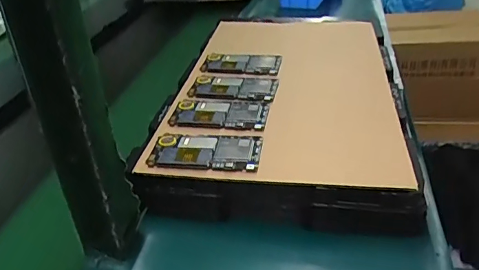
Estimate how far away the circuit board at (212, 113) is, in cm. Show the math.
Edge pixels: (173, 113), (267, 116)
True size ≈ 12.1 cm
Size in pixels = √((267 − 173)² + (116 − 113)²) = 94 px
Focal length ≈ 440 px
Depth = focal length × true size / size in pixels = 440 × 12.1 / 94 = 56.6 cm
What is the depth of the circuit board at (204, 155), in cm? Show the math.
Edge pixels: (152, 151), (260, 154)
True size ≈ 12.2 cm
Size in pixels = √((260 − 152)² + (154 − 151)²) = 108 px
Depth = focal length × true size / size in pixels = 440 × 12.2 / 108 = 49.7 cm
